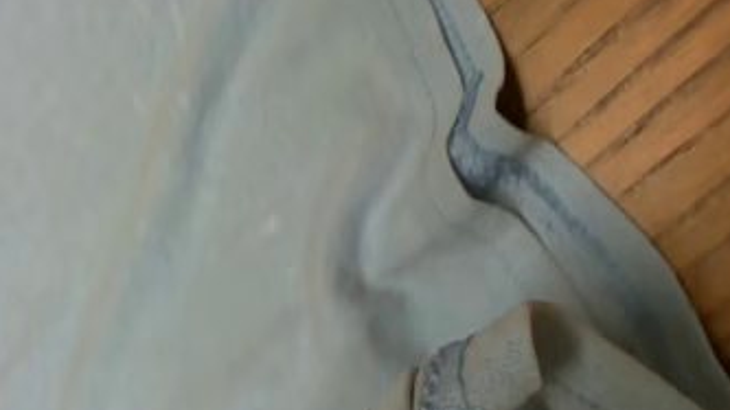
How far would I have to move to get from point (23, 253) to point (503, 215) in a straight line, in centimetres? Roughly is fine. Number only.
16
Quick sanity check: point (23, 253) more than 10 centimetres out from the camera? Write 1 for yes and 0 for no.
1
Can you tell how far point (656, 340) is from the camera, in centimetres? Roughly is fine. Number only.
15
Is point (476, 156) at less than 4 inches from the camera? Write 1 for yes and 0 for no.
0
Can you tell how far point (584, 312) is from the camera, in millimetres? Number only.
157
